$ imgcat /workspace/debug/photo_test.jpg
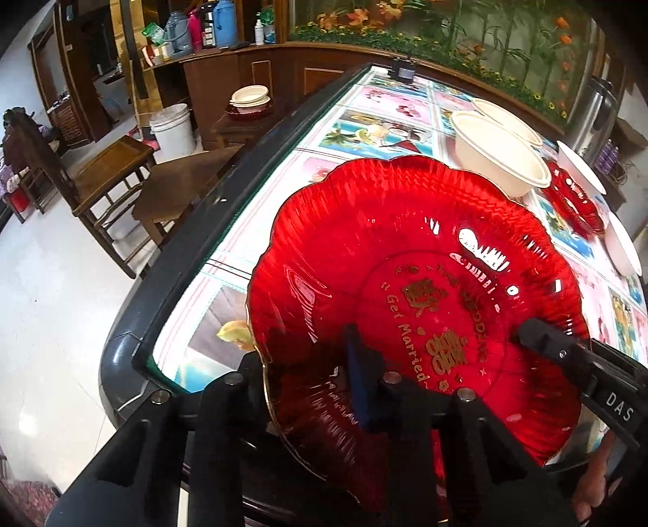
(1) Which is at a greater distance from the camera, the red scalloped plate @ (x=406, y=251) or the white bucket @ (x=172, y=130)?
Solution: the white bucket
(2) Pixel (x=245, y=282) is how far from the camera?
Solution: 14.7 centimetres
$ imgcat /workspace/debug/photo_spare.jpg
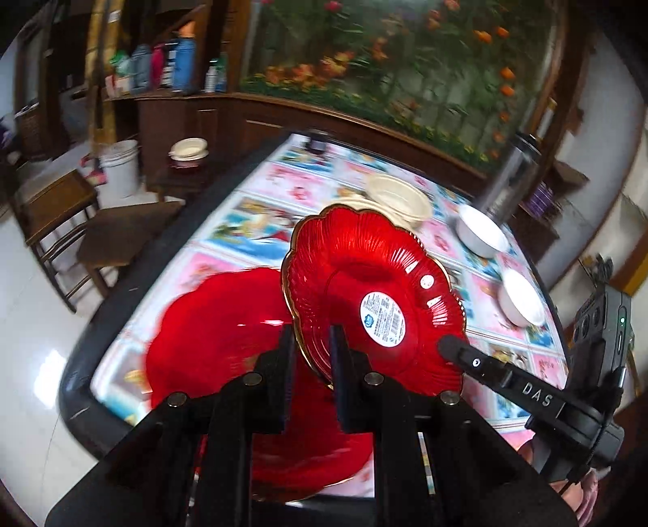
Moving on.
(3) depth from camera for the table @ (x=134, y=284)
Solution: 23.5 centimetres
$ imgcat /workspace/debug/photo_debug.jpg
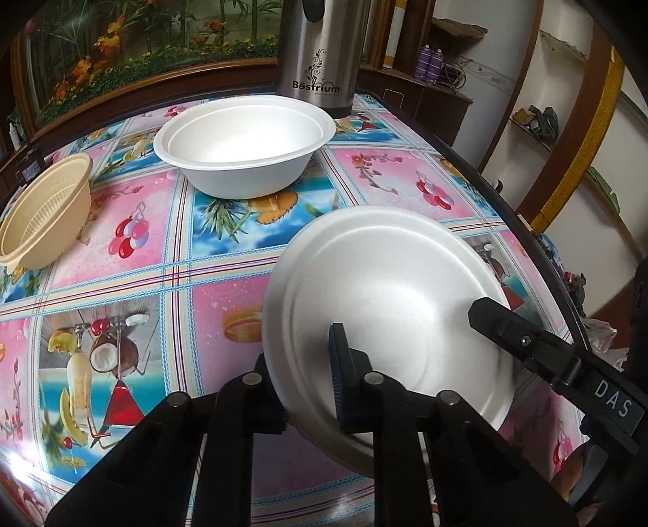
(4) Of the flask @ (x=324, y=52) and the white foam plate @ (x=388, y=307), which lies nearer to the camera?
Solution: the white foam plate
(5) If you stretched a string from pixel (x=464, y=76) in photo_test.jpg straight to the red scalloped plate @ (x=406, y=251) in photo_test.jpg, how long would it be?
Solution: 132.5 centimetres
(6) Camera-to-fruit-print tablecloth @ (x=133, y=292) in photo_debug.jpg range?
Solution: 13.4 centimetres
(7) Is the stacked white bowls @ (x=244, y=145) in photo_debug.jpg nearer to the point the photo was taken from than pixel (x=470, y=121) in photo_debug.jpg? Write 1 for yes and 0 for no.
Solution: 1
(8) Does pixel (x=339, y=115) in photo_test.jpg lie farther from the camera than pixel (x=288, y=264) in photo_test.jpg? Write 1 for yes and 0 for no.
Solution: 1
